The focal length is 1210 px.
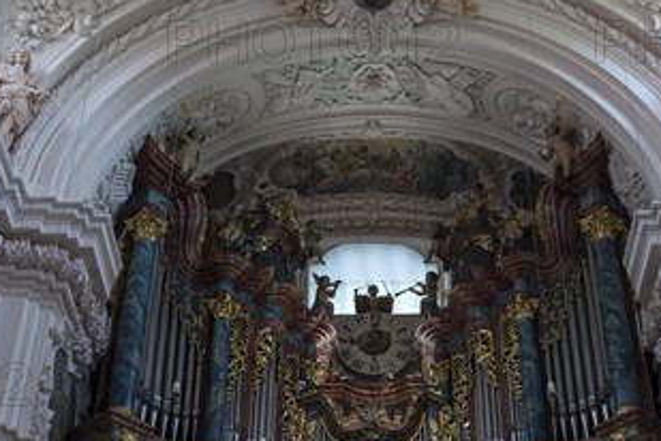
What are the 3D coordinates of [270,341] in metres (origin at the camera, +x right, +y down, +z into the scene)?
(-0.73, 1.48, 14.75)

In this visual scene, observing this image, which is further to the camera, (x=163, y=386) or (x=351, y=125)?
(x=351, y=125)

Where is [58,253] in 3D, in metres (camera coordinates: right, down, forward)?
(-2.65, 0.33, 11.90)

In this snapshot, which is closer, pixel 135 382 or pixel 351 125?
pixel 135 382

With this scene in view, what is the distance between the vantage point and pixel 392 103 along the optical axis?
15.5 meters

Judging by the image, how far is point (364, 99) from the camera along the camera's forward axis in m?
15.4

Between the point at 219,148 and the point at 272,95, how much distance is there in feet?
3.61

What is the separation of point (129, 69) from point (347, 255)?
17.0ft

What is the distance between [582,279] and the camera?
552 inches

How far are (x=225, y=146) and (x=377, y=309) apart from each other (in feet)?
9.73

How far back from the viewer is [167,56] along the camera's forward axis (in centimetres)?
1382

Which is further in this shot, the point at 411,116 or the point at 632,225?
the point at 411,116

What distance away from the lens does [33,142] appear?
505 inches

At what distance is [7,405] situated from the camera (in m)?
10.8

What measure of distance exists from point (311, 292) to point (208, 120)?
2968 millimetres

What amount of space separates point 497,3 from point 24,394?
696cm

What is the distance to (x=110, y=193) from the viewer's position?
14.3 metres

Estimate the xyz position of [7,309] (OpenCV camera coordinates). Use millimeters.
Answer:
(-3080, 850, 11639)

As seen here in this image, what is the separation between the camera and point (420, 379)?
14533mm

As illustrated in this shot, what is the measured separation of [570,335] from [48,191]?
597 cm

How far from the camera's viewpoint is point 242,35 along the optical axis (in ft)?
46.4
